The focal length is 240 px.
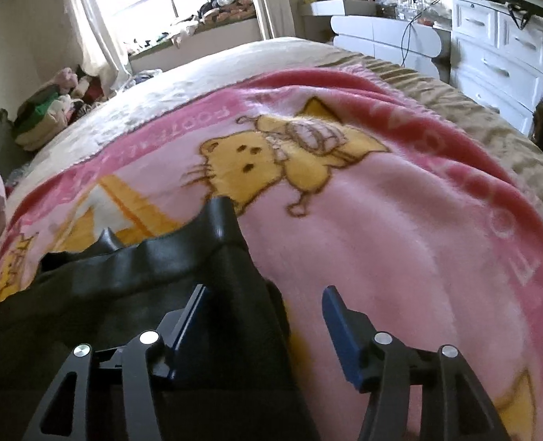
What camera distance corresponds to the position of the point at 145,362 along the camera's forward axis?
58 millimetres

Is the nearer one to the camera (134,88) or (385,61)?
(385,61)

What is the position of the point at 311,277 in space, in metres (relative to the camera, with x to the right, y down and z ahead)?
(0.027, 0.038, 0.159)

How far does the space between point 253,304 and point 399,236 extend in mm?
115

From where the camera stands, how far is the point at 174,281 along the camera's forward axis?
0.450ft

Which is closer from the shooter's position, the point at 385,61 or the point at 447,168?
the point at 447,168

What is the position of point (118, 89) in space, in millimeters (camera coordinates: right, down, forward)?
(-1445, -1277, 1721)

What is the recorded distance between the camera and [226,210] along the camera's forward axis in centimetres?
15.8

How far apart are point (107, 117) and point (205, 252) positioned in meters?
1.045

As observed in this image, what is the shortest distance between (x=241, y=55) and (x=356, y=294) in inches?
42.19

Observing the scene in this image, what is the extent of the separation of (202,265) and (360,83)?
1.214 ft

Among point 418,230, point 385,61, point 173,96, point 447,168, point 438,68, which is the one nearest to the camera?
point 418,230

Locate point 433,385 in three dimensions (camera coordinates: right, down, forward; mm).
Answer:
(53, 53, 51)

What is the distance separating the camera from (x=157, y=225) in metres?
0.233

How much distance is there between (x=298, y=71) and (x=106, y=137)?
56.4cm

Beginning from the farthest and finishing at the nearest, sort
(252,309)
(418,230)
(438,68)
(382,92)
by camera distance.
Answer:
(438,68), (382,92), (418,230), (252,309)

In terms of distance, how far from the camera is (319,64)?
0.535 meters

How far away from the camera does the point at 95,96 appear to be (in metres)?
1.513

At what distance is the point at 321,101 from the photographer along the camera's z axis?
0.309m

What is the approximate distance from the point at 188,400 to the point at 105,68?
2634mm

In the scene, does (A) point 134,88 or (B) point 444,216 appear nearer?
(B) point 444,216

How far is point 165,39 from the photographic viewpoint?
5.867 ft

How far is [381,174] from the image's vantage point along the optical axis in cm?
20.0
